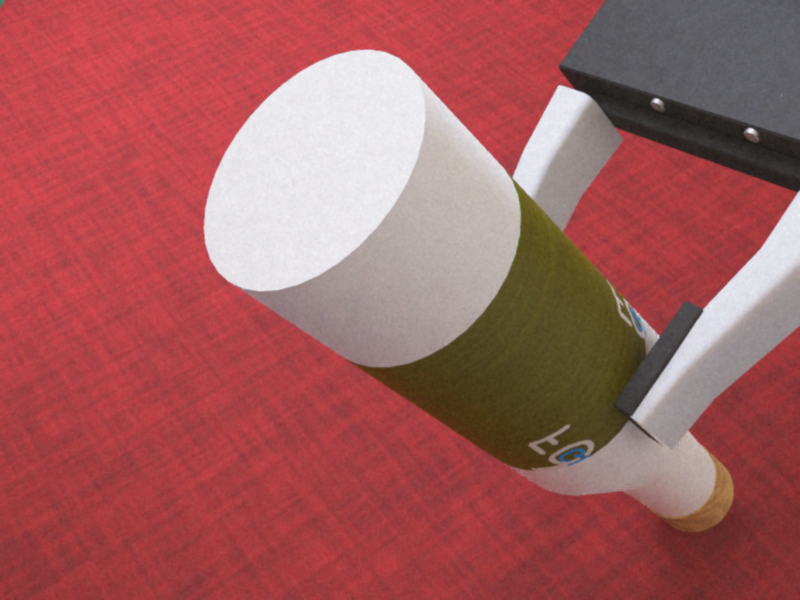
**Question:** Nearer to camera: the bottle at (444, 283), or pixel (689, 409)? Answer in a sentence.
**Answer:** The bottle at (444, 283) is closest.

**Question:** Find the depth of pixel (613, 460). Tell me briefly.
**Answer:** 11.3 in or so.

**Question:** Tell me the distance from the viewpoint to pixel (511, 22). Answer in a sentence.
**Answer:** Pixel (511, 22) sits about 23.5 in away.

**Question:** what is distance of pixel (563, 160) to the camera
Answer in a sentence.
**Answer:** I'd estimate 12.9 in.

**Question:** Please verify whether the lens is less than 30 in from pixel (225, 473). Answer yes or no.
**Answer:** yes

